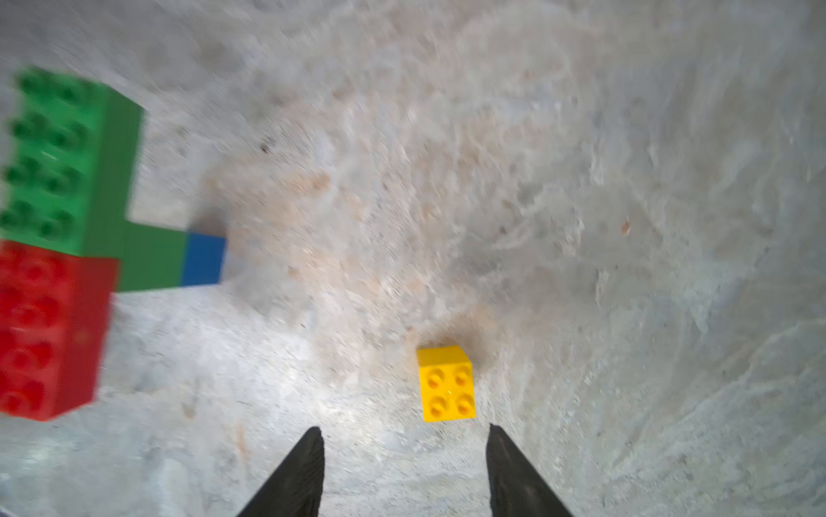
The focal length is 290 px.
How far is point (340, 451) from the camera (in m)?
0.217
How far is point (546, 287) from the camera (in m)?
0.213
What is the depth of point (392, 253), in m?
0.212
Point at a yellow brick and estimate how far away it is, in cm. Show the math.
Position in the image: (446, 384)
Endpoints: (420, 386), (473, 380)
Span in the image = √((473 − 420)² + (386 − 380)²) = 53 px
Physical span ≈ 3.2 cm
Distance from the camera = focal length × physical span ÷ span in the image = 290 × 3.2 ÷ 53 = 17.5 cm
